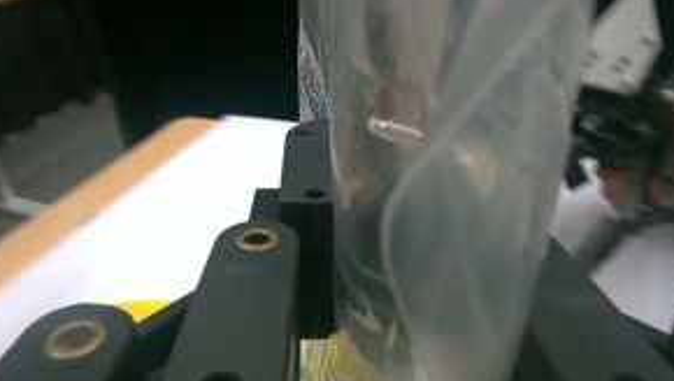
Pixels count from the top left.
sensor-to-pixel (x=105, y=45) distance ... 56 inches
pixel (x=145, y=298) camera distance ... 15 inches
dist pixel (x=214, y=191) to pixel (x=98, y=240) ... 5 inches
